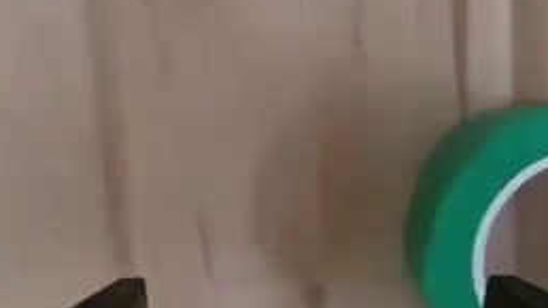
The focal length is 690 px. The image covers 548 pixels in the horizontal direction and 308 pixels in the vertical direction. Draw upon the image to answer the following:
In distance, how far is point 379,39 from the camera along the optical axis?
0.515 feet

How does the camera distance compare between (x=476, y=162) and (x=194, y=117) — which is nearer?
(x=476, y=162)

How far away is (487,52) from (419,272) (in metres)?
0.053

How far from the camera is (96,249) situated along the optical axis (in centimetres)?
16.2

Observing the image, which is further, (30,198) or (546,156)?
(30,198)

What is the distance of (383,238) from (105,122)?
0.231 ft

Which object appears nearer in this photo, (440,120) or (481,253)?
(481,253)

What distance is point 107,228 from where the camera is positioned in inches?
6.37

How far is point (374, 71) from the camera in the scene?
0.517ft

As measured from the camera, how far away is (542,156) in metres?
0.134

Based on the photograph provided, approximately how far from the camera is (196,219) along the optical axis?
161 millimetres

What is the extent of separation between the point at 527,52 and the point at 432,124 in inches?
1.05

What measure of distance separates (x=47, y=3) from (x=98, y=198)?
46 millimetres

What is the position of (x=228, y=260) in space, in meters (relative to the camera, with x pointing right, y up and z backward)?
(-0.011, -0.025, -0.162)

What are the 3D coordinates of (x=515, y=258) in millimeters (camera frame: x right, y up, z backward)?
(56, -24, -161)

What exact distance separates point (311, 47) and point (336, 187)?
1.29 inches

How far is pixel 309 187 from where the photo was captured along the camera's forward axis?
16.0cm

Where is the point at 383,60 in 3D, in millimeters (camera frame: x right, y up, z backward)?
(25, 21, -157)

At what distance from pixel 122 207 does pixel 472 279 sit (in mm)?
80

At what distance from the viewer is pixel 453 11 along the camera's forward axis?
156mm

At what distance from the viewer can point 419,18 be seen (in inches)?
6.16
